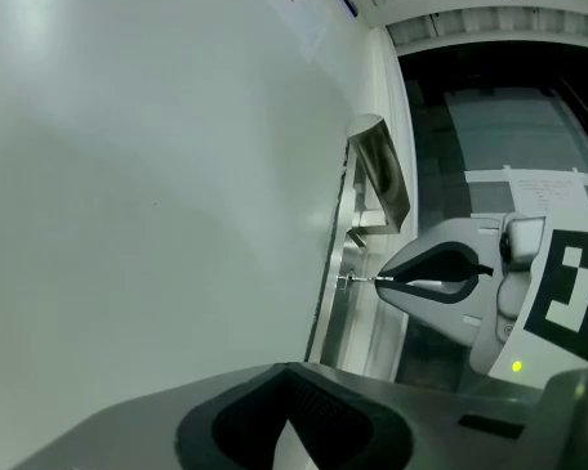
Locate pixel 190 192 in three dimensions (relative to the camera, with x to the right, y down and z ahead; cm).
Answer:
(-5.2, -2.3, 9.2)

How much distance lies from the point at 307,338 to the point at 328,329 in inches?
0.82

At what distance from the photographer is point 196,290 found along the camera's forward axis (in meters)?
0.090

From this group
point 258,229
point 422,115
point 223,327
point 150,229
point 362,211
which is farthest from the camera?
point 422,115

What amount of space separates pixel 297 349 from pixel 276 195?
12.7cm

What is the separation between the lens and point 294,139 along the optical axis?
16.1 cm

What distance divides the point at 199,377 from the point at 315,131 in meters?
0.221

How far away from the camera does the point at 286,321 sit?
14.0 centimetres

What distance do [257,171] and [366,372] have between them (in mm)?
255

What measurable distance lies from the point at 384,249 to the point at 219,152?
227 millimetres

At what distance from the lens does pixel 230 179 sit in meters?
0.111

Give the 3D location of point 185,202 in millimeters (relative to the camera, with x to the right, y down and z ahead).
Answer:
(-54, -17, 90)

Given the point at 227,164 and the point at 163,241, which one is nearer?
the point at 163,241

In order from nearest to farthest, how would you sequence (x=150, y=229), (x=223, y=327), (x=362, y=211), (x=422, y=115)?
(x=150, y=229) < (x=223, y=327) < (x=362, y=211) < (x=422, y=115)

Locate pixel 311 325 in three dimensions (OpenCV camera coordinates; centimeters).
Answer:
(1.6, 8.2, 16.4)

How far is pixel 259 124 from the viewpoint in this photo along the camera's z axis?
0.433 ft

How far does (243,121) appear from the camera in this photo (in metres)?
0.121

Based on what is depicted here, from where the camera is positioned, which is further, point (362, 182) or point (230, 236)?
point (362, 182)

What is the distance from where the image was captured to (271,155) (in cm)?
13.9

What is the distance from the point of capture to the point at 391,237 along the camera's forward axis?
0.872ft

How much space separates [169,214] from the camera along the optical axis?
0.083 m

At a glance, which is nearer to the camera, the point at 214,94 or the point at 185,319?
the point at 185,319
